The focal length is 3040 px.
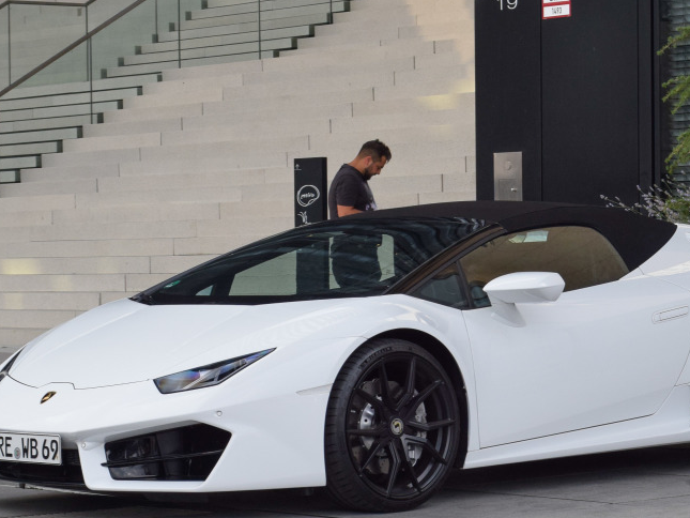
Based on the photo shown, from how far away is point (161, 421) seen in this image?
36.4 feet

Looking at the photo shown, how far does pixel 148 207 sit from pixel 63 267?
47.9 inches

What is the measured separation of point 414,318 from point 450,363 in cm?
30

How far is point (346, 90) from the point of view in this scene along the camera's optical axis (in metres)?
34.7

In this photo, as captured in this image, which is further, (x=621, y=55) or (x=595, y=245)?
(x=621, y=55)

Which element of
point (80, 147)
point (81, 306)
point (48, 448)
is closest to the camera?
point (48, 448)

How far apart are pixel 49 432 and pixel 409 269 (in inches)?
70.0

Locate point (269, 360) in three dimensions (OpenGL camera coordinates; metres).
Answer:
(-0.28, -0.38, -11.29)

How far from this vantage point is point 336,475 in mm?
11391

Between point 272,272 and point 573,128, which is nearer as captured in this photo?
point 272,272

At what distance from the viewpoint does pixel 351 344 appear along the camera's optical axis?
11.5 metres

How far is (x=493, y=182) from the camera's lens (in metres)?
26.7

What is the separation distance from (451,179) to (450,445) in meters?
18.0

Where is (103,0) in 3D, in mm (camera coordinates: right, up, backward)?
(-3254, 3477, -40957)

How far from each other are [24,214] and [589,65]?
10.9 metres

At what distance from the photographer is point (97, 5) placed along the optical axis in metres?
40.8

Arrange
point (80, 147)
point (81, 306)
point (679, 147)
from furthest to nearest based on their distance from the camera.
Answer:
point (80, 147) > point (81, 306) > point (679, 147)

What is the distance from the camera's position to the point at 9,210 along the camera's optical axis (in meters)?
35.5

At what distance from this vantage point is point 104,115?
38.7 metres

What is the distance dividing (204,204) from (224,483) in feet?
68.8

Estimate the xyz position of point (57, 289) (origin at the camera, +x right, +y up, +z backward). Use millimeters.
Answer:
(-2984, -316, -31568)

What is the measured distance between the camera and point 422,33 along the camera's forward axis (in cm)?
3635

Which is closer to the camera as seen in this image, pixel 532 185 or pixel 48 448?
pixel 48 448
